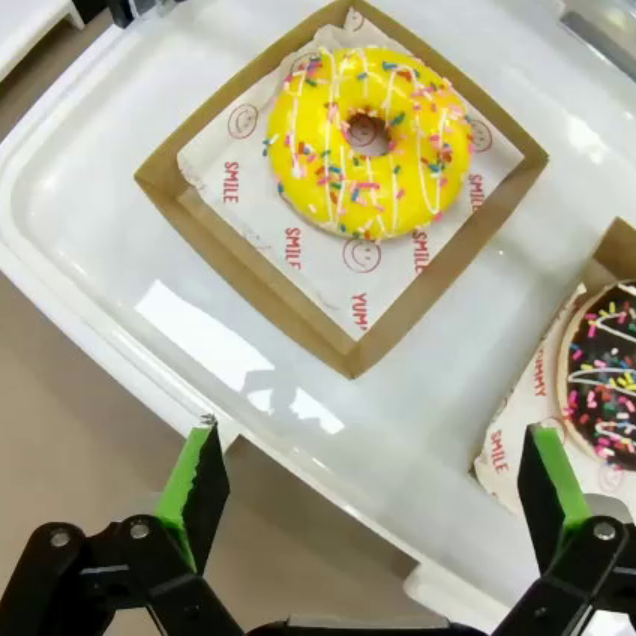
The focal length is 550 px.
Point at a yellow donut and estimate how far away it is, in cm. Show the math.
Position in the image: (354, 194)
Edges: (272, 113), (465, 174)
Span in the image = sqrt((465 - 272)**2 + (174 - 113)**2) = 202 px
Actual span ~ 9.1 cm
Distance = focal length * actual span / span in the image = 550 * 9.1 / 202 = 24.8 cm
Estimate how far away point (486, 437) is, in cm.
23.5
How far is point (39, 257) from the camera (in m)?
0.22
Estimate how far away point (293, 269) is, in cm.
24.8
